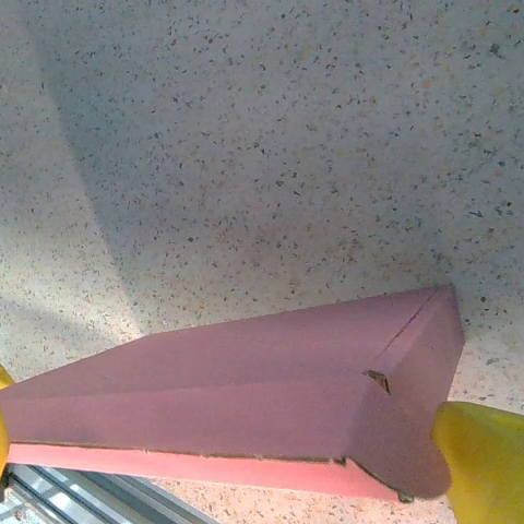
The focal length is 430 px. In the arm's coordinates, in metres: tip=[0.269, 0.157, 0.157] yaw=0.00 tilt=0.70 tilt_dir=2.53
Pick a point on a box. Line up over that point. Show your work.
Box: pixel (243, 383)
Spot straight below the gripper: (217, 425)
Error right in the picture ≈ -0.002 m
Error up in the picture ≈ 0.005 m
Picture right, in the arm's axes = (cos(yaw), sin(yaw)) = (cos(0.00), sin(0.00)) = (1.000, 0.000)
Picture up, in the arm's axes = (-sin(yaw), cos(yaw)) = (0.000, 1.000)
Move = error right × picture right + error up × picture up = -0.002 × (1.000, 0.000) + 0.005 × (0.000, 1.000) = (-0.002, 0.005) m
New position = tip + move = (0.269, 0.157) + (-0.002, 0.005) = (0.267, 0.162) m
Length of the move = √((-0.002)² + 0.005²) = 0.005 m
Lined up to begin with (within 0.02 m)? 0.005 < 0.02, so yes
